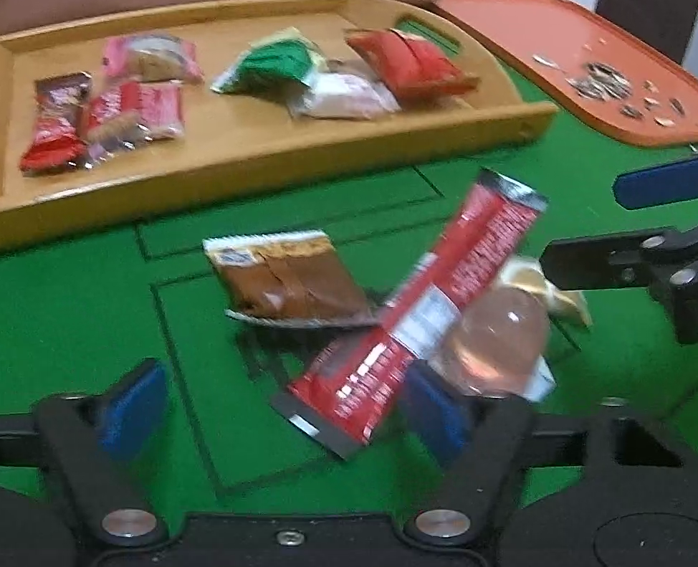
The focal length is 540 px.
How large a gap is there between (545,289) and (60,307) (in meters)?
0.205

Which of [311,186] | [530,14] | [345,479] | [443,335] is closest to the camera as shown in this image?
[345,479]

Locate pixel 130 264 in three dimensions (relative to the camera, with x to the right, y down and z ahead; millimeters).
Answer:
(-95, -8, 219)

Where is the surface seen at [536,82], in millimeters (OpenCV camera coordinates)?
(168, -171, 426)

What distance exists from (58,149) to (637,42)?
648mm

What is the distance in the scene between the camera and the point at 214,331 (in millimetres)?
201

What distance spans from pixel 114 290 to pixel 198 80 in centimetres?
17.7

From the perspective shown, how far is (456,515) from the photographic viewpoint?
0.064 m

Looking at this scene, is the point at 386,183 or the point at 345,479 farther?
the point at 386,183

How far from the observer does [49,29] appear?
346 millimetres

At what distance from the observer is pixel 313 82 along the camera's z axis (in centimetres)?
30.2

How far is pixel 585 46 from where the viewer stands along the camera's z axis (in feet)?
1.694

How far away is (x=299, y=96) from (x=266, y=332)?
16.1cm

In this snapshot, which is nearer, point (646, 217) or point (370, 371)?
point (370, 371)

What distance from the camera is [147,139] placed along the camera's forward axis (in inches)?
10.41

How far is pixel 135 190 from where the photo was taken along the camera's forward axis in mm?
223

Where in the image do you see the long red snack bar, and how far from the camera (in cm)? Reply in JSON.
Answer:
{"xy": [429, 310], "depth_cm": 19.8}

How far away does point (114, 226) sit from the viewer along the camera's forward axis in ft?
0.767
